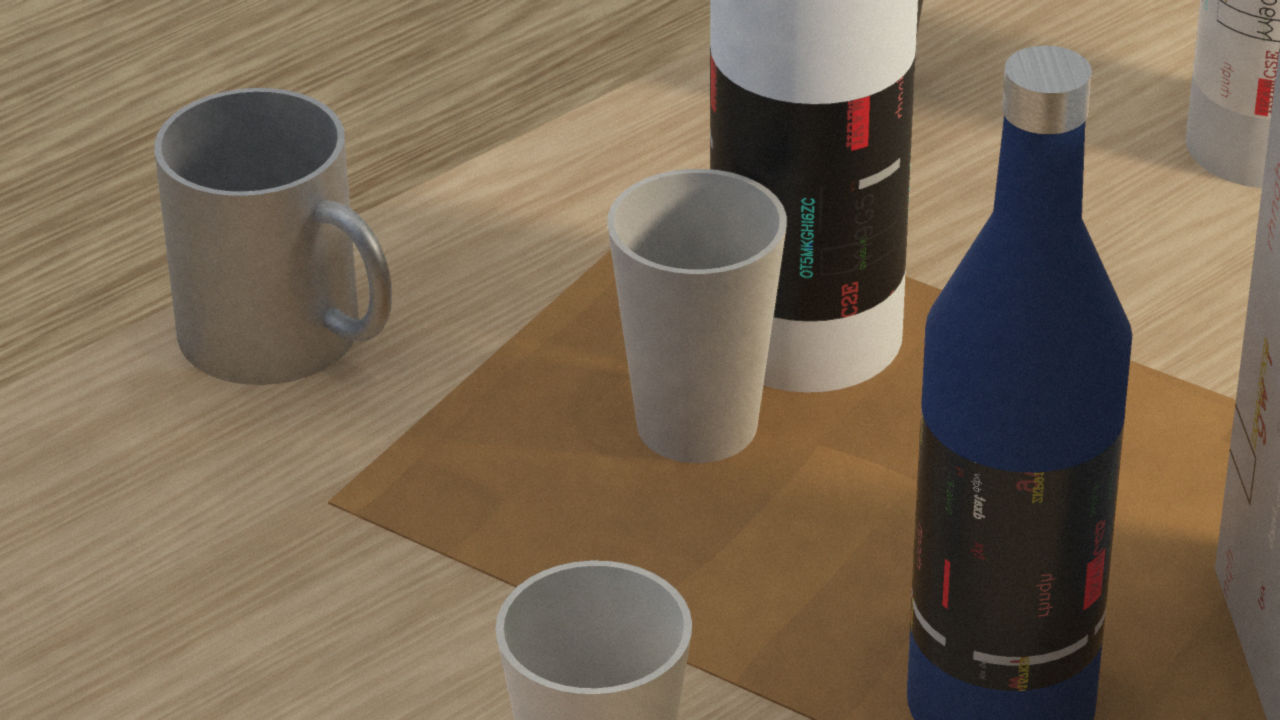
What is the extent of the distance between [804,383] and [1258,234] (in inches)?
10.62

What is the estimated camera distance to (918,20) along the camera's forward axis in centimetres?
168.4

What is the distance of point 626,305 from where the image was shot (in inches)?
57.06

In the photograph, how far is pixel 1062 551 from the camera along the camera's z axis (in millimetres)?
1278

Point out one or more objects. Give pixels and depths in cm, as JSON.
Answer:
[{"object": "cup", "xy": [699, 313], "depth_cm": 142.9}, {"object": "mug", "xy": [267, 245], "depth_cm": 149.2}]

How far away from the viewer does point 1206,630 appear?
1403 mm

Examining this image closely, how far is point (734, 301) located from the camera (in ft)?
4.686

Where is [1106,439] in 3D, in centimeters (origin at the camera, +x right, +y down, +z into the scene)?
(17.2, 2.9, 125.7)

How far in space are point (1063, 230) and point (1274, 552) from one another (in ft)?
0.637

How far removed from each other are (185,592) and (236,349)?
14.2 centimetres

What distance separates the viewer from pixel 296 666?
1.394 meters

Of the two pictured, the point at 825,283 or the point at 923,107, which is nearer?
the point at 825,283

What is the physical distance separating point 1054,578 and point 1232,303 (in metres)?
0.334

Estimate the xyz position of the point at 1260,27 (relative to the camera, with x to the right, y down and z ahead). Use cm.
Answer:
(29.0, -15.5, 159.7)

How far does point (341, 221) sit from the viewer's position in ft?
4.878

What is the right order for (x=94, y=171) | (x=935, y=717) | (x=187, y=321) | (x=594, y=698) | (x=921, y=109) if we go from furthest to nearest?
1. (x=94, y=171)
2. (x=921, y=109)
3. (x=187, y=321)
4. (x=935, y=717)
5. (x=594, y=698)

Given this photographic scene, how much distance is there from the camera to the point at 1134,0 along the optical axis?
178.5 cm

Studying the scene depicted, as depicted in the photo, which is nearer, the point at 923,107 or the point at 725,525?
the point at 725,525
